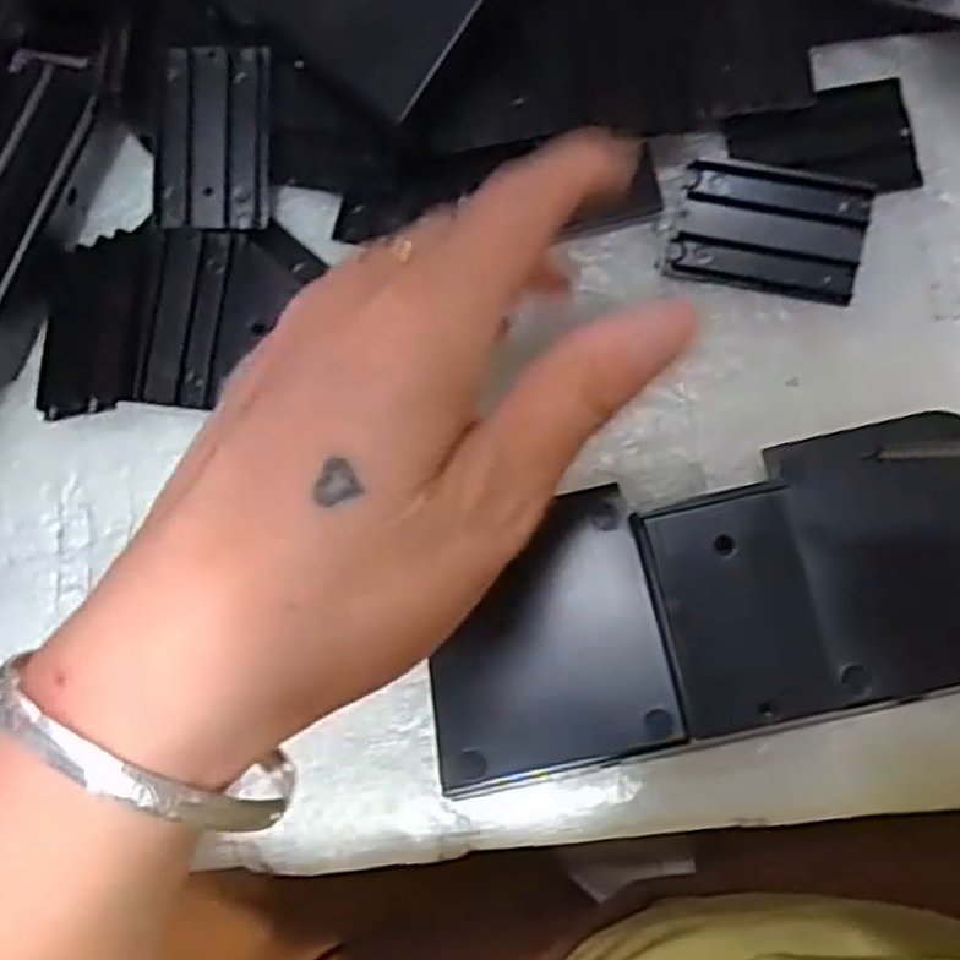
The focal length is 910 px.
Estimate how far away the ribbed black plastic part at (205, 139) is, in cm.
27.5
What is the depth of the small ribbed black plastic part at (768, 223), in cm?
27.0
